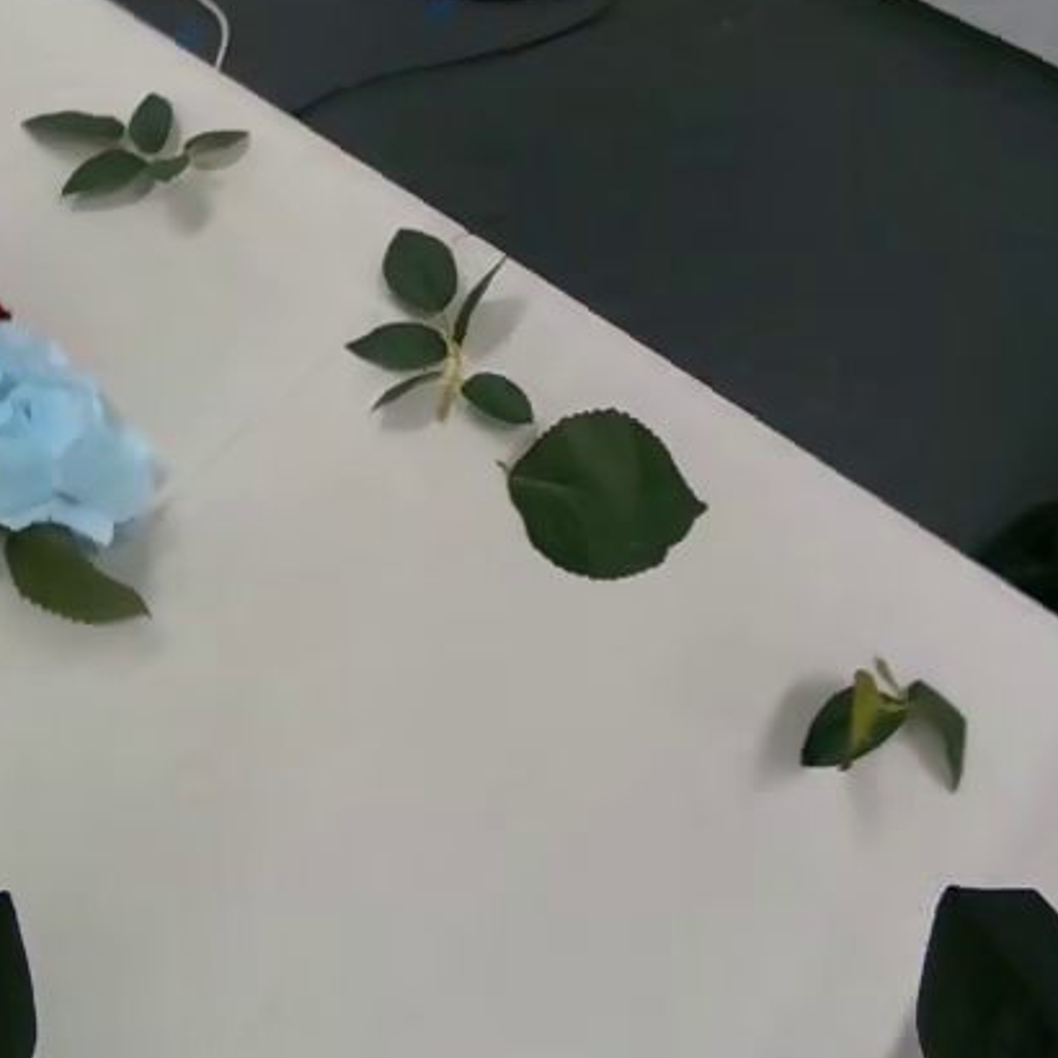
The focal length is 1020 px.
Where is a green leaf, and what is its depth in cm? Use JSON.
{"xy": [592, 496], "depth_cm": 53.4}
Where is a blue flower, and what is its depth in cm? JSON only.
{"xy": [37, 437], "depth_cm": 48.3}
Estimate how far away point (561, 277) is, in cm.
158.6
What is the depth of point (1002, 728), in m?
0.498
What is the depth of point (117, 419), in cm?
57.1
